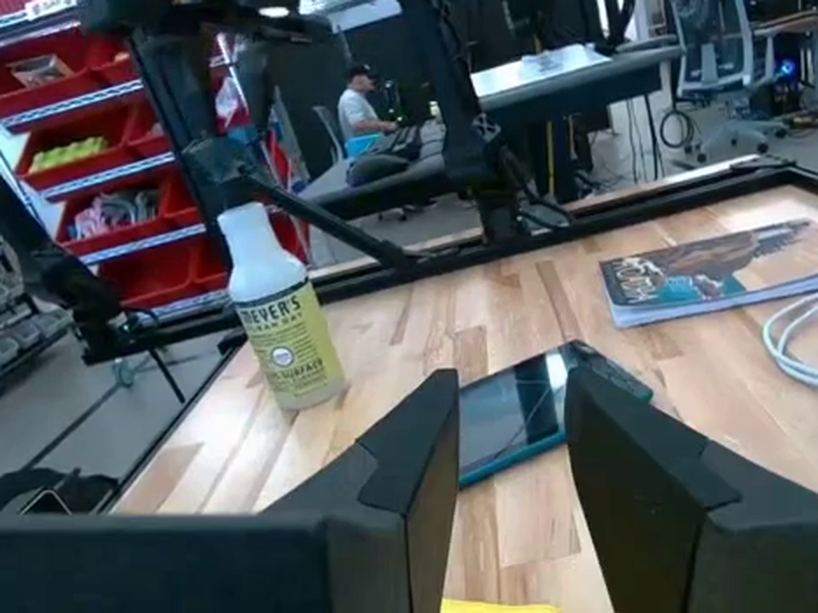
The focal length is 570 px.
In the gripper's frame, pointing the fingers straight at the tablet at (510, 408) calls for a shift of 2.5 centimetres to the right and 17.0 centimetres down.
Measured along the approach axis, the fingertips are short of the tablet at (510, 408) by 27.9 centimetres.
